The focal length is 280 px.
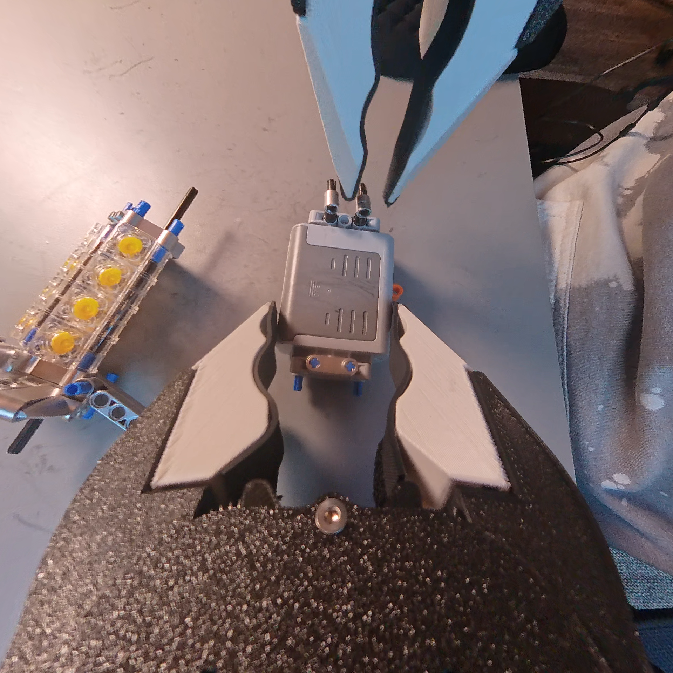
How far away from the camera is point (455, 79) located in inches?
3.66

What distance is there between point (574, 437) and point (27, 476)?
0.306 meters

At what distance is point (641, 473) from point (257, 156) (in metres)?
0.309

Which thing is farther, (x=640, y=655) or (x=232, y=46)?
(x=232, y=46)

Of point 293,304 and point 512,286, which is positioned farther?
point 512,286

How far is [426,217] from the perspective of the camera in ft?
0.622

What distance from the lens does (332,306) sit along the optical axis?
0.137 metres

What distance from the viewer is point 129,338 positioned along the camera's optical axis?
6.19 inches

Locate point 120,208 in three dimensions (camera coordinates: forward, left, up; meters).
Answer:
(0.175, 0.134, 0.079)

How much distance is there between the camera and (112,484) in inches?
2.38

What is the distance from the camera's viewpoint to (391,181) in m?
0.129

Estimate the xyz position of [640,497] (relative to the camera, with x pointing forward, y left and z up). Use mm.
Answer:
(176, -189, -100)

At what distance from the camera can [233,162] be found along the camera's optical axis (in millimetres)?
189

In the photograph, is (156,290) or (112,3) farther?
(112,3)

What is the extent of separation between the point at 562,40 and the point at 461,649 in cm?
36.8

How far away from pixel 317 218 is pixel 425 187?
93 millimetres

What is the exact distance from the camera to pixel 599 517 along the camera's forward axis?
19.6cm

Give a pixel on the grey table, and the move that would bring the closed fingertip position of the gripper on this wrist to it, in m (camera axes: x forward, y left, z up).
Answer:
(218, 109), offset (0.045, 0.083, 0.144)
